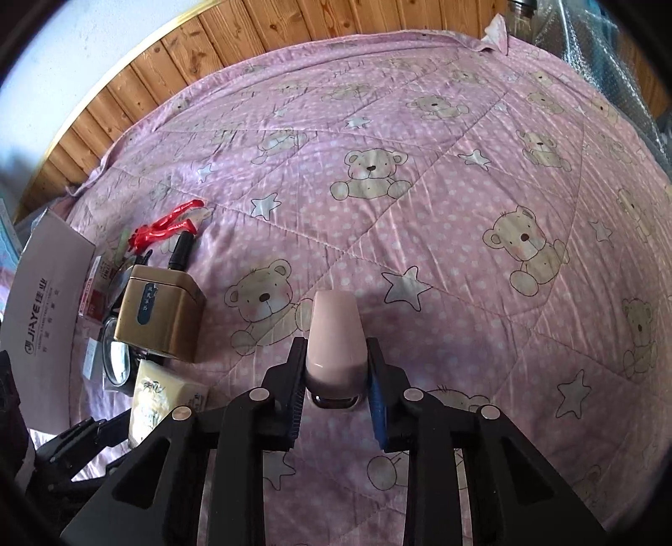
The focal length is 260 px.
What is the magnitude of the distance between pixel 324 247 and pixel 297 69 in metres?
0.430

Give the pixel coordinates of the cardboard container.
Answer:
(46, 294)

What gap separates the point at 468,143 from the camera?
0.185 m

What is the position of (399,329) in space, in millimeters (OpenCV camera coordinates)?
(36, 27, 136)

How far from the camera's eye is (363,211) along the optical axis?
17.7cm

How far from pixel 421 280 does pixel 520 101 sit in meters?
0.297

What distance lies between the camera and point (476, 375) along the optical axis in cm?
11.3

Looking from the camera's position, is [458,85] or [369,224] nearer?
[369,224]

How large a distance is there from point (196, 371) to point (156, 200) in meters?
0.248

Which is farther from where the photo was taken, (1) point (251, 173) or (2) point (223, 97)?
(2) point (223, 97)

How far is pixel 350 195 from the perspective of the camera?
0.611 ft

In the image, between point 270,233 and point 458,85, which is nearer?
point 270,233

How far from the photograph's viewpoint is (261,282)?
0.564 feet

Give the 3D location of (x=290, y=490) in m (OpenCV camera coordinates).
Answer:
(-0.024, 0.117, 0.106)

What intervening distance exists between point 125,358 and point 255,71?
20.98 inches

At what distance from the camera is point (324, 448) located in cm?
11.5

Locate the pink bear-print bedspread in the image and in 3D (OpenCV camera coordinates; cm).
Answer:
[462, 201], at (9.2, -5.4, 16.1)

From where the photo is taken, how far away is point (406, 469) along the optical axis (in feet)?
0.329

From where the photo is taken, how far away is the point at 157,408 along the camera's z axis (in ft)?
0.384
